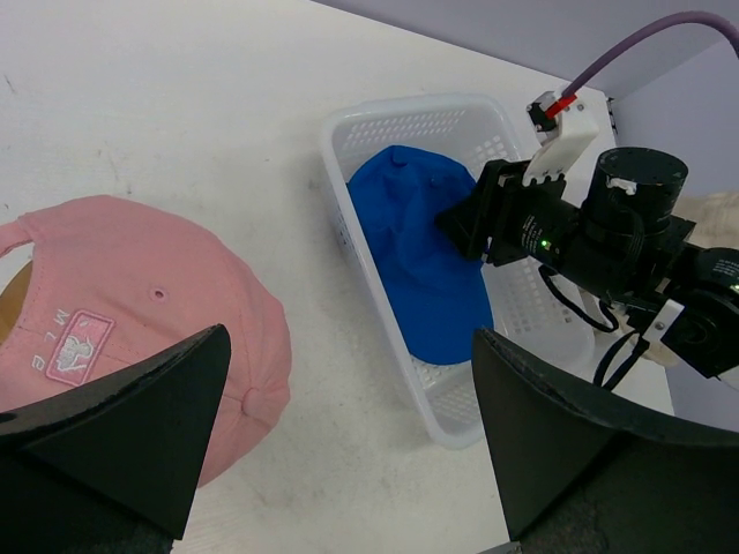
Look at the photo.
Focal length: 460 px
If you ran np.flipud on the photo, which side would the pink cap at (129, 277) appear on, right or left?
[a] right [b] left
b
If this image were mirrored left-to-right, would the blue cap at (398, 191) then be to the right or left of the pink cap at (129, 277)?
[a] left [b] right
a
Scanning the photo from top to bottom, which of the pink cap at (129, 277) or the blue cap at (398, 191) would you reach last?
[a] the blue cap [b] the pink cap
b
